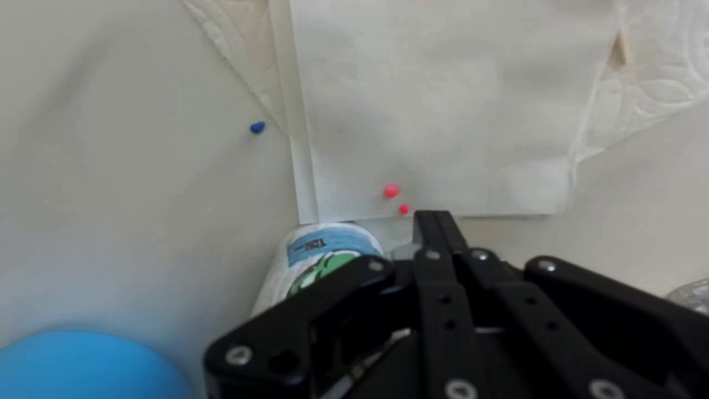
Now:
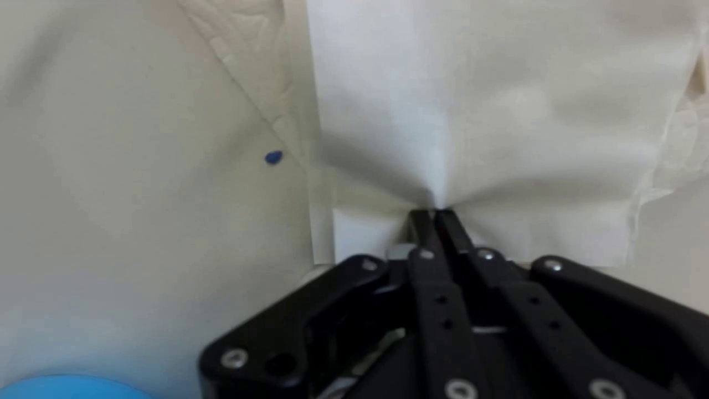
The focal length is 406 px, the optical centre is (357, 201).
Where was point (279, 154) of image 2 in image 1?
[263, 124]
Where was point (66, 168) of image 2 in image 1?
[72, 142]
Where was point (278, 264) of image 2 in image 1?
[268, 224]
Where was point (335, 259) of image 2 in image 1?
[319, 221]
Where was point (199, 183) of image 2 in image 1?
[195, 153]
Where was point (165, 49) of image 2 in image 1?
[162, 32]
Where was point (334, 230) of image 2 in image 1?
[316, 191]
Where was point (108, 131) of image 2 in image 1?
[111, 107]
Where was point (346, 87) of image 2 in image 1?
[323, 63]
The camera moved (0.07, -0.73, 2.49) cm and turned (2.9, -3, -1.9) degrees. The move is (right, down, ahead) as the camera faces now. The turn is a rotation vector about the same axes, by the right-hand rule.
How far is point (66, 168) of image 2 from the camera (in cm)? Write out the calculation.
Same point in image 1: (72, 142)
Lens distortion: small
With the camera's turn undone = (72, 142) rotated by (-2.9, 3, 1.9) degrees = (106, 156)
Parallax in x = 106 - 66 = 40 px
Pixels from centre = 106 - 357 = -251 px
Depth = (focal length × move right - pixels from centre × move ahead) / parallax = (406 × 0.07 - (-251) × 2.49) / 40 = (28.42 - (-624.99)) / 40 = 653.41 / 40 = 16.3 cm
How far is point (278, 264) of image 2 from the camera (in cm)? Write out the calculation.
Same point in image 1: (268, 224)
Lens distortion: small
With the camera's turn undone = (268, 224) rotated by (-2.9, 3, 1.9) degrees = (289, 242)
Parallax in y = 242 - 264 = -22 px
Pixels from centre = 242 - 201 = 41 px
Depth = (focal length × move down - pixels from centre × move ahead) / parallax = (406 × (-0.73) - 41 × 2.49) / (-22) = (-296.38 - 102.09) / (-22) = -398.47 / (-22) = 18.1 cm
